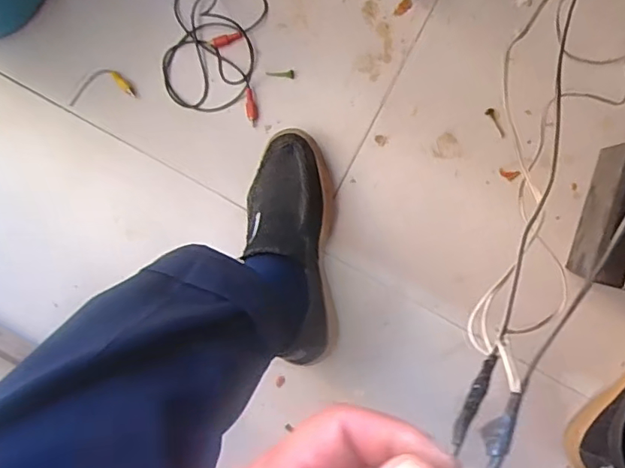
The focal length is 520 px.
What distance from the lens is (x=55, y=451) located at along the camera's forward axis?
0.927 ft

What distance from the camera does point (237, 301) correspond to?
439 millimetres

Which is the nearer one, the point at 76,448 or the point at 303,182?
the point at 76,448

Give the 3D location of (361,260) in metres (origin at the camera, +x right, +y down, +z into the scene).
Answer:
(0.059, 0.032, 0.618)

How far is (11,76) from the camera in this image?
678 mm

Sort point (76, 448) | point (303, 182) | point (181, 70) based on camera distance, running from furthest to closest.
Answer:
point (181, 70) → point (303, 182) → point (76, 448)

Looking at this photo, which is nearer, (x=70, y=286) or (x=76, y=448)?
(x=76, y=448)

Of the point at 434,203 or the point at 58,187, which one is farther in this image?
the point at 58,187

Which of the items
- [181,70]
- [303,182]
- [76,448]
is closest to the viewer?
[76,448]

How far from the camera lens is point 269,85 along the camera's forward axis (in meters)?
0.62

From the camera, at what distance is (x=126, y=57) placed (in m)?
0.65

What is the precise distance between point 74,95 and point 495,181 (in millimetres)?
518

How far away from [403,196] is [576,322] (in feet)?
0.83

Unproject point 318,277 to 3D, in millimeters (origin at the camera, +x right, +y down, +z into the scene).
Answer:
(7, 48, 576)

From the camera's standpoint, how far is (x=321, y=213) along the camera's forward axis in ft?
1.92

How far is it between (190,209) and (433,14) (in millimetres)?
366

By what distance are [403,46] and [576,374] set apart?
432mm

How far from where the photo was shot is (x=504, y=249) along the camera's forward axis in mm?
588

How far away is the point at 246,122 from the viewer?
0.63 m

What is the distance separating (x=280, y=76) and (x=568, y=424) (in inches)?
20.79

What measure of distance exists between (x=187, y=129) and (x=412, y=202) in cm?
28.4

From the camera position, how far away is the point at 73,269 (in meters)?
0.68

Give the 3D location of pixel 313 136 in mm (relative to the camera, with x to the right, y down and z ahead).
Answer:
(2, -115, 622)
